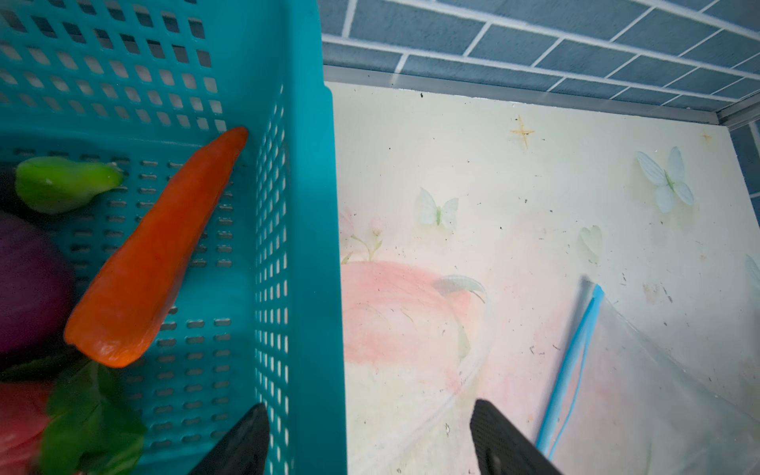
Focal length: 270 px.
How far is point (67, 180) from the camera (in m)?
0.145
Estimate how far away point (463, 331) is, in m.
0.231
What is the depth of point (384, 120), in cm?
24.1
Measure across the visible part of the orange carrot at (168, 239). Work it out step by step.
Physical size ≈ 13.9 cm
Opposite edges: (91, 358), (243, 127)
Size in pixels = √((243 - 91)² + (358 - 127)²) = 277 px
